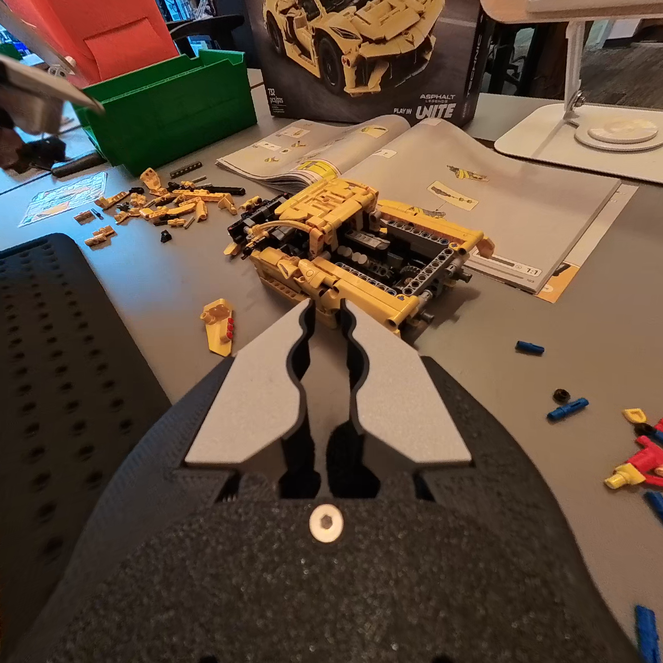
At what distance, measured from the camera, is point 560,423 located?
163 millimetres

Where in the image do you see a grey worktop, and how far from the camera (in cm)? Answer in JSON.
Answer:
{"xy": [537, 358], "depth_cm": 18.8}

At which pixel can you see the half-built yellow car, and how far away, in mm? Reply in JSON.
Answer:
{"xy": [351, 247], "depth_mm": 230}

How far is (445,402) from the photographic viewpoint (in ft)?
0.26

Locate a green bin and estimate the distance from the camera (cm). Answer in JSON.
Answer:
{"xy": [169, 111], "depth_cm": 46.7}

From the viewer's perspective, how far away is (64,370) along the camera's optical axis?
22.0cm

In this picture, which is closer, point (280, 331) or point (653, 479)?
point (280, 331)

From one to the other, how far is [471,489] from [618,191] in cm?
37.5

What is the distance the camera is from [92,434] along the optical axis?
18.0 cm

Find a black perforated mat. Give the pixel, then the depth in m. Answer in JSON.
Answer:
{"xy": [54, 341], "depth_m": 0.237}

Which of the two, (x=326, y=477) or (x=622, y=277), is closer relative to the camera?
(x=326, y=477)

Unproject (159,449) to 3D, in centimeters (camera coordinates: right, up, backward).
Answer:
(-4.1, -2.8, -6.6)

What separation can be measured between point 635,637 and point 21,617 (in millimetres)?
262

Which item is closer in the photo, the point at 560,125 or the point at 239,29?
the point at 560,125

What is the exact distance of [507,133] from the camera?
1.227ft

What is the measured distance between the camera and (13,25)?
0.66m

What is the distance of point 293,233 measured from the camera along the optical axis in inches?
10.12

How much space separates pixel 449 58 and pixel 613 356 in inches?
15.86

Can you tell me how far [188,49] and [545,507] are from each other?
1.89 m

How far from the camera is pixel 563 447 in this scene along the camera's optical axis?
0.15 m

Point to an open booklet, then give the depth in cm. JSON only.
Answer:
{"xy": [467, 186], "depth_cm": 31.2}

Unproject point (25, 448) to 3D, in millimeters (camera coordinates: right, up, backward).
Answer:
(-195, -74, -177)
